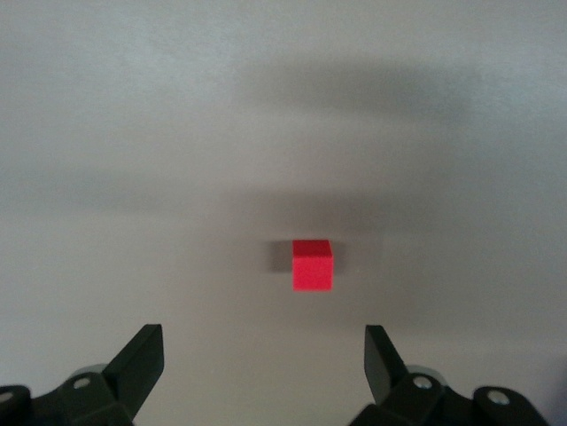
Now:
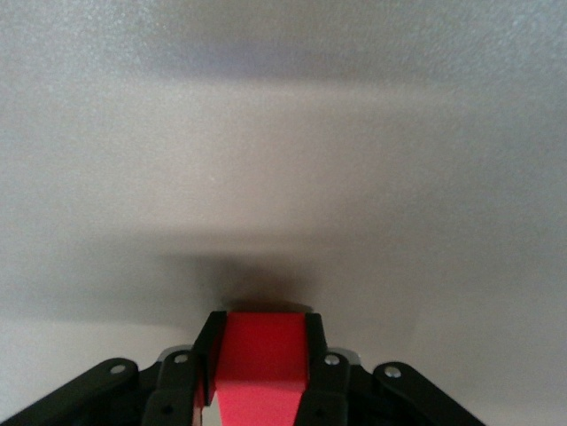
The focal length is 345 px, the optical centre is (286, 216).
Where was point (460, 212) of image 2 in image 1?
[408, 197]
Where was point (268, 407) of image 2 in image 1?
[327, 276]
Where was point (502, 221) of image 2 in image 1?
[427, 202]
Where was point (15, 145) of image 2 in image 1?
[228, 160]
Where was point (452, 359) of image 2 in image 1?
[410, 277]
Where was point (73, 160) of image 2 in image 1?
[250, 167]
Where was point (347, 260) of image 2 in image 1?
[360, 218]
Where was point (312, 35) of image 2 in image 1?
[352, 126]
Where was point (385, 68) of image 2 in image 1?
[378, 138]
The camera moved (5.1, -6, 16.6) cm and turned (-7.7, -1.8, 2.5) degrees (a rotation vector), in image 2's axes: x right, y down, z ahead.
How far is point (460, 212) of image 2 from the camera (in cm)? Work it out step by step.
Same point in image 1: (408, 197)
Lens distortion: small
Without the rotation = (408, 197) rotated by (7.7, 1.8, -2.5) degrees = (421, 144)
Parallax in y = 144 - 212 = -68 px
Pixels from centre = 144 - 216 = -72 px
Depth = (focal length * move down - pixels from centre * move ahead) / parallax = (345 * (-6) - (-72) * 16.6) / (-68) = (-2070 - (-1195.2)) / (-68) = -874.8 / (-68) = 12.9 cm
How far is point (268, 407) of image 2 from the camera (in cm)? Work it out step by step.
Same point in image 1: (327, 276)
Lens distortion: small
Without the rotation = (327, 276) rotated by (7.7, 1.8, -2.5) degrees = (339, 227)
Parallax in y = 227 - 407 = -180 px
Pixels from centre = 227 - 216 = 11 px
Depth = (focal length * move down - pixels from centre * move ahead) / parallax = (345 * (-6) - 11 * 16.6) / (-180) = (-2070 - 182.6) / (-180) = -2252.6 / (-180) = 12.5 cm
